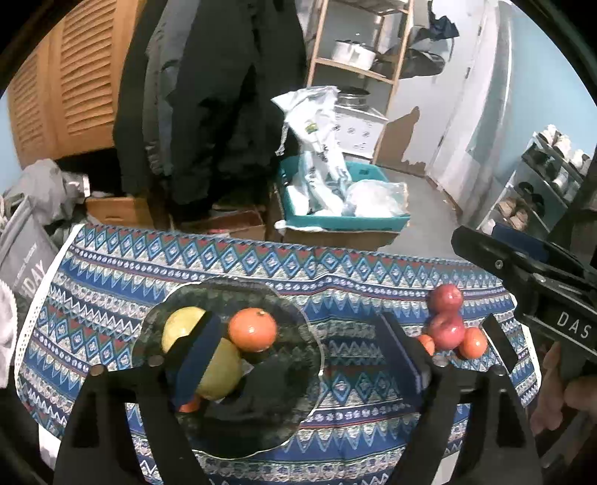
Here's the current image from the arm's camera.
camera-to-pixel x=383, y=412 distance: 24.1 cm
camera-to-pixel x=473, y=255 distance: 10.6 cm
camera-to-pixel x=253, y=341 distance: 26.5 cm
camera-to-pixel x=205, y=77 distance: 33.8 cm
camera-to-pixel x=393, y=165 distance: 166.3 cm
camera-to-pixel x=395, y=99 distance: 123.6 cm
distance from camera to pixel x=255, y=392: 25.7 cm
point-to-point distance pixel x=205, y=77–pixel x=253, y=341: 49.1 cm
